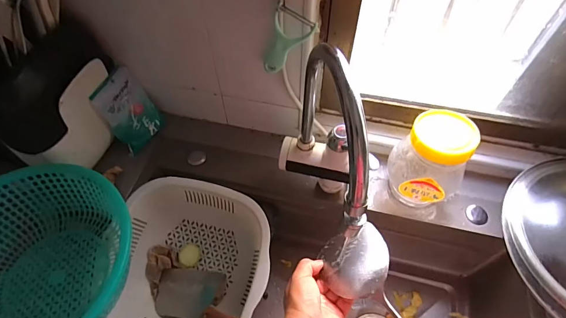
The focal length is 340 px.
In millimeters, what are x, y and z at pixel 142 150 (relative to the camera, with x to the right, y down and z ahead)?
(-280, -17, 683)

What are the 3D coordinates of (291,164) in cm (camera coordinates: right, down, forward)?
(1.4, 1.0, 57.3)

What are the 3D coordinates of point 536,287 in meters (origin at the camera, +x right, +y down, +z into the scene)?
(0.358, 0.182, 0.474)

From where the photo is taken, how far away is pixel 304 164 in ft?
1.85

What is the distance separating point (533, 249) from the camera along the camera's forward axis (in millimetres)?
498

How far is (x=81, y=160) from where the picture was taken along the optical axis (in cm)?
58.7

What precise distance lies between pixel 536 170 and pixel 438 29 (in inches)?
11.78

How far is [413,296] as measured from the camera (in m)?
0.71

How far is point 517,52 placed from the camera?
59.0 centimetres

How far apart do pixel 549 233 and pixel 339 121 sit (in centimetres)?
38.1

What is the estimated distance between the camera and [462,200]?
2.025 feet

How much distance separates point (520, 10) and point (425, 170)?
1.043 feet

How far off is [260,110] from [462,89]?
0.41 metres

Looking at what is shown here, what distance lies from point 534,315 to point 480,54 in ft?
1.46

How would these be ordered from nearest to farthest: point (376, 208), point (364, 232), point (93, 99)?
point (364, 232), point (93, 99), point (376, 208)

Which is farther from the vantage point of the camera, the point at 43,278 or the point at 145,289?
the point at 145,289

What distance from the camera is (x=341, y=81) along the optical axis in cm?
30.0

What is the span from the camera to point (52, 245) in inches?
21.83

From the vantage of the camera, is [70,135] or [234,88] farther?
[234,88]

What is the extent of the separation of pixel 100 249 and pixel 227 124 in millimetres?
322

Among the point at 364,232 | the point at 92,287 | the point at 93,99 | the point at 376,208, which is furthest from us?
the point at 376,208

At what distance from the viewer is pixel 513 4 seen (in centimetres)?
55.1

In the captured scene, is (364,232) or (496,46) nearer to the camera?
(364,232)
